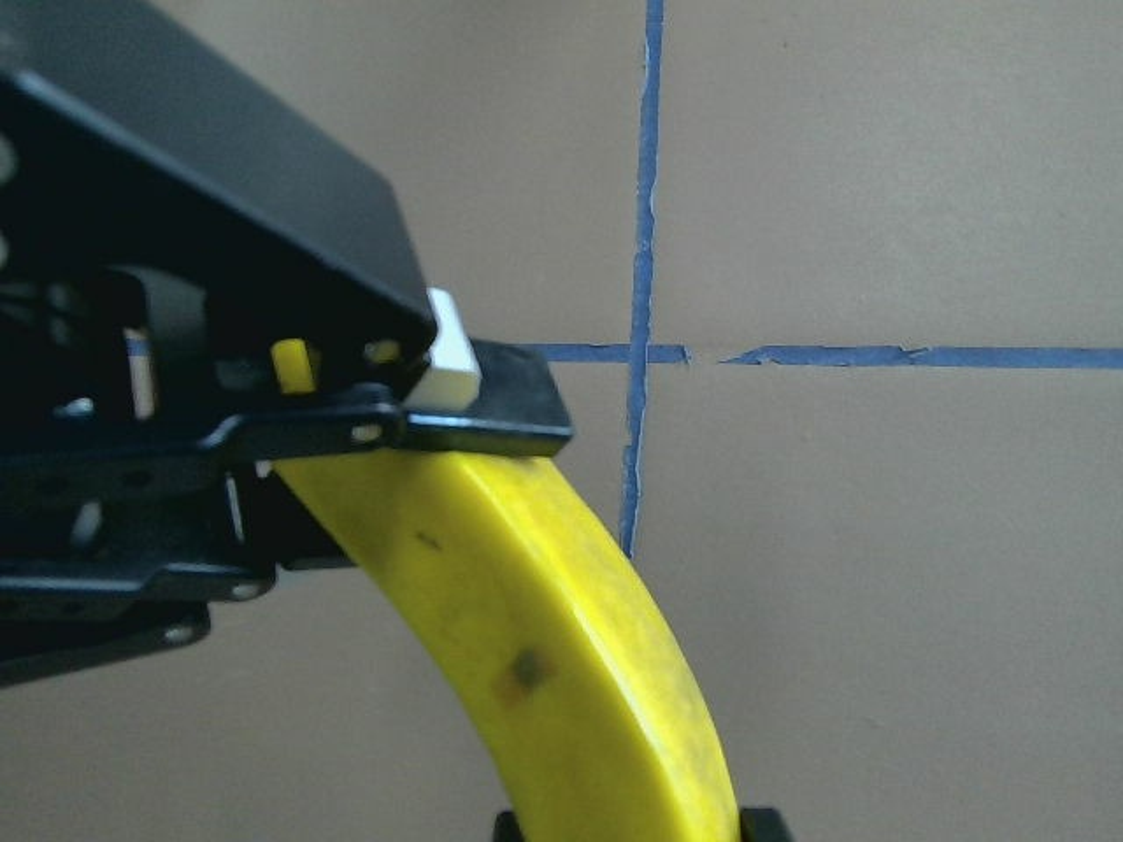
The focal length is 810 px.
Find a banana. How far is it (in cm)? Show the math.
Position in the image: (532, 613)
Endpoints: (454, 688), (632, 568)
Apparent size = √((632 - 454)² + (688 - 568)²) = 215 px
Real size ≈ 3.3 cm
Depth = focal length × real size / apparent size = 810 × 3.3 / 215 = 12.4 cm
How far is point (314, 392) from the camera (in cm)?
11.0
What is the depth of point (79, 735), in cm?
39.2
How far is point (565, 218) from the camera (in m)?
0.438
